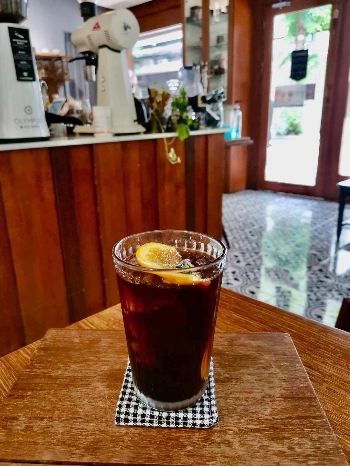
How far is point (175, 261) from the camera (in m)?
0.457
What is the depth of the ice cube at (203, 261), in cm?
49.0
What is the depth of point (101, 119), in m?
1.701
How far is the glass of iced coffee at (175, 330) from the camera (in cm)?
44.9
